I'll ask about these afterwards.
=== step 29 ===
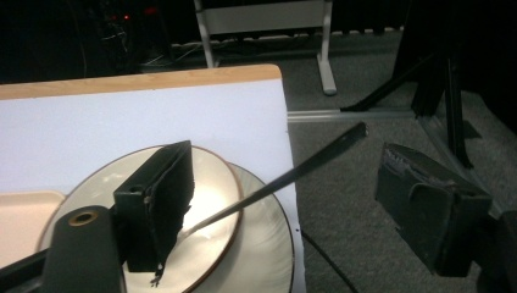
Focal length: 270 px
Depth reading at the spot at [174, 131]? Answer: 0.33 metres.
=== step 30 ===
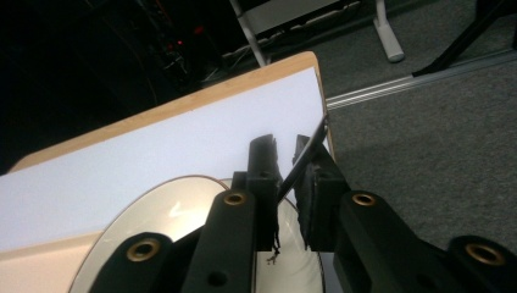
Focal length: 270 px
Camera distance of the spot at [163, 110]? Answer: 0.52 metres.
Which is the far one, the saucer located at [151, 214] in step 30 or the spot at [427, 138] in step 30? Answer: The spot at [427, 138] in step 30.
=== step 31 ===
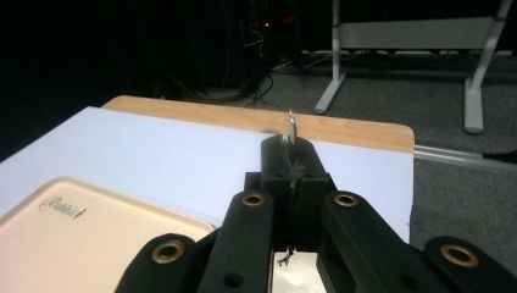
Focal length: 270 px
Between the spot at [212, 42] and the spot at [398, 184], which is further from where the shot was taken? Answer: The spot at [212, 42].
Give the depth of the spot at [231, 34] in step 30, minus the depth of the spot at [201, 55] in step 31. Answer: 0.46 metres.
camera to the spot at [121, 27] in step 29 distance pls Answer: 1.80 metres.
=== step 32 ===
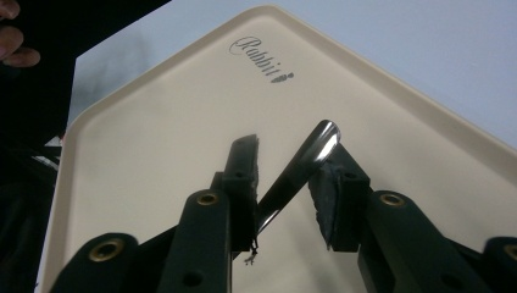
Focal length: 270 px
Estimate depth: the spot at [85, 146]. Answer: 0.27 metres.
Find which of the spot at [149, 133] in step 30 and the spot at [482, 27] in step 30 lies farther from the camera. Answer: The spot at [482, 27] in step 30.
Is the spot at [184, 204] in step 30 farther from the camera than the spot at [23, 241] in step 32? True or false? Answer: False.
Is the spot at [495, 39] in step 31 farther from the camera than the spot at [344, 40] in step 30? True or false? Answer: False.
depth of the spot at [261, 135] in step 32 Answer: 0.20 metres.
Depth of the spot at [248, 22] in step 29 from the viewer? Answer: 1.61 metres.
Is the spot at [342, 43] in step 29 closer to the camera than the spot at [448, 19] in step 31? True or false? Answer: False.
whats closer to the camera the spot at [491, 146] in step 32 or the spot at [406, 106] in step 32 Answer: The spot at [491, 146] in step 32.
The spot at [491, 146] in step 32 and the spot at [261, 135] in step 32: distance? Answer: 0.13 metres.
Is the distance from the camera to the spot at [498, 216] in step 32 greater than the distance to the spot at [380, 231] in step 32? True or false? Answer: True.
